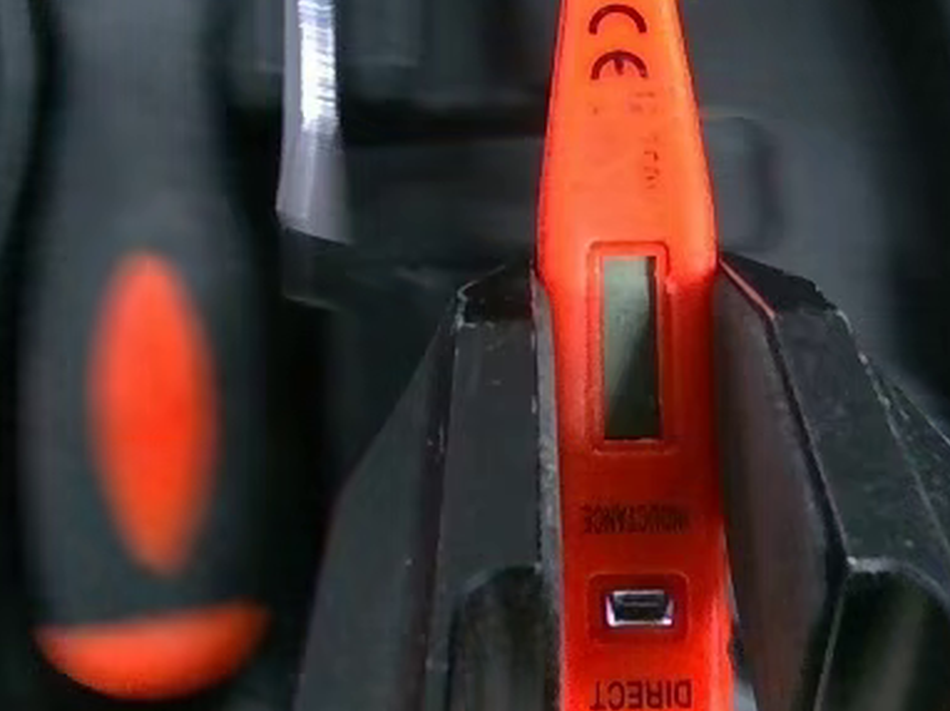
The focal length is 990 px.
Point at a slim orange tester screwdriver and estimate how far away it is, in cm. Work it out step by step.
Pixel: (620, 165)
Edge pixels: (544, 289), (713, 283)
Apparent span = √((713 − 544)² + (289 − 283)²) = 169 px
Physical span ≈ 1.5 cm
Distance from the camera = focal length × physical span ÷ apparent span = 990 × 1.5 ÷ 169 = 8.8 cm
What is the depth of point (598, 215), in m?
0.09
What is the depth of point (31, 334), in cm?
10.6
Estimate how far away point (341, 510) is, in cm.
6.4
